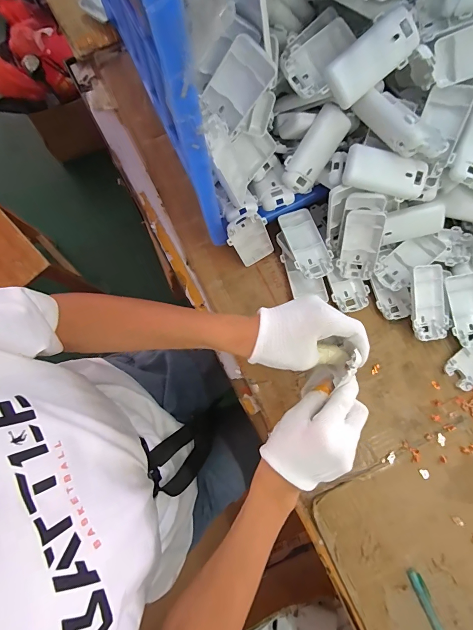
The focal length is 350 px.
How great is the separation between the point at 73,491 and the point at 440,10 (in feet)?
1.895

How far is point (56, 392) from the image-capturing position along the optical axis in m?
0.341

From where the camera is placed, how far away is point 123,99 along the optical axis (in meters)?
0.511

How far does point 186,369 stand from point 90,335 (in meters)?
0.196

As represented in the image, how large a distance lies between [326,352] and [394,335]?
0.160m

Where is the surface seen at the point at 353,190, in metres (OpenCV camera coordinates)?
(0.137, -0.146, 0.406)

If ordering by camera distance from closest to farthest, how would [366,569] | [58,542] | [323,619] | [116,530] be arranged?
[58,542] < [116,530] < [366,569] < [323,619]

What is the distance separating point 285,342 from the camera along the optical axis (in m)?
0.346

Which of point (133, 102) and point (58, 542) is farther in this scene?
point (133, 102)

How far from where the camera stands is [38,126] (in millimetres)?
1043

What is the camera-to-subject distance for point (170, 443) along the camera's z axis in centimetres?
48.4

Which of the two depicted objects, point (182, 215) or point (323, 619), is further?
point (323, 619)

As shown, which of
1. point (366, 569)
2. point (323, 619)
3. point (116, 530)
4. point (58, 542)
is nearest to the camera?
point (58, 542)

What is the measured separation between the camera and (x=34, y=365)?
34.1 centimetres

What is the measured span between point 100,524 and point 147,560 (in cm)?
8.9

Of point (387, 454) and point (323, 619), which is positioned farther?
point (323, 619)

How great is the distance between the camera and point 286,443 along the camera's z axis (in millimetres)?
348

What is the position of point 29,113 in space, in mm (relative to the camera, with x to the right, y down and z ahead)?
(-591, -576, 992)

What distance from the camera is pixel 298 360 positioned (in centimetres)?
35.2

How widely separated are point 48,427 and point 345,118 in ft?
1.414

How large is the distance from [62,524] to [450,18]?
0.582 meters

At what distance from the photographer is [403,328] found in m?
0.471

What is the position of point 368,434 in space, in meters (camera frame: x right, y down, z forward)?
(0.169, 0.152, 0.443)
